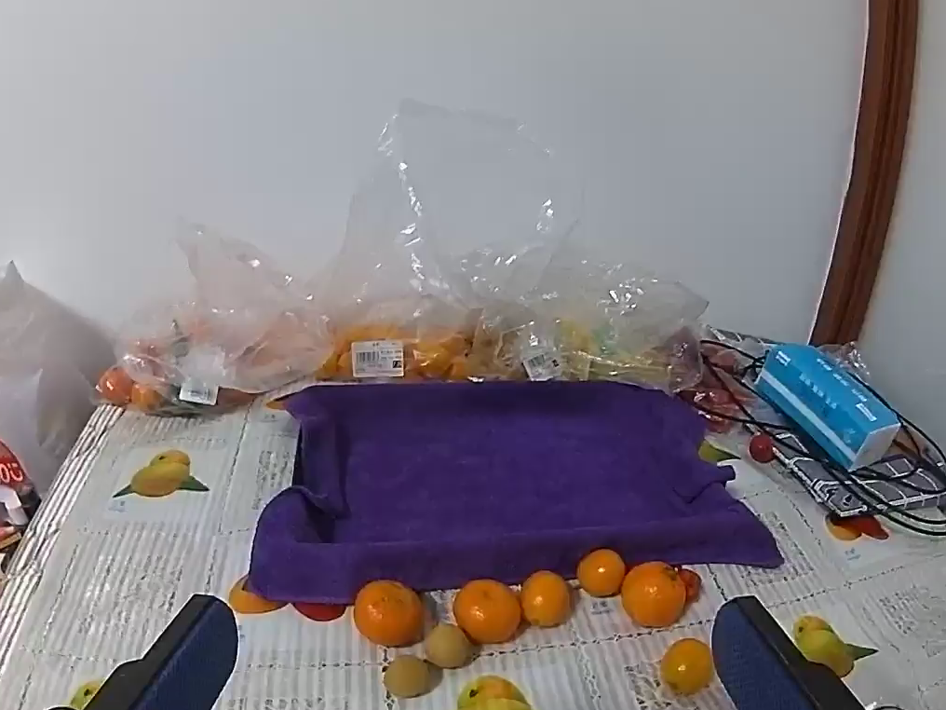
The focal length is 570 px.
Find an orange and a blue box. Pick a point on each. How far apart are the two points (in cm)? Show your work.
Orange: at (488, 612), depth ≈ 33.4 cm
Blue box: at (840, 415), depth ≈ 49.6 cm
Difference in the image plane ≈ 38.3 cm
Depth difference = 49.6 − 33.4 = 16.2 cm
Distance = √(difference in the image plane² + depth difference²) = √(38.3² + 16.2²) = 41.6 cm
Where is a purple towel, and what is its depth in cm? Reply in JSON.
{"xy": [426, 486], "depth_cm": 45.8}
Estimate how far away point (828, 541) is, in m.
0.429
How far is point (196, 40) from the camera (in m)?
0.453
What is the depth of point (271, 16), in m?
0.457
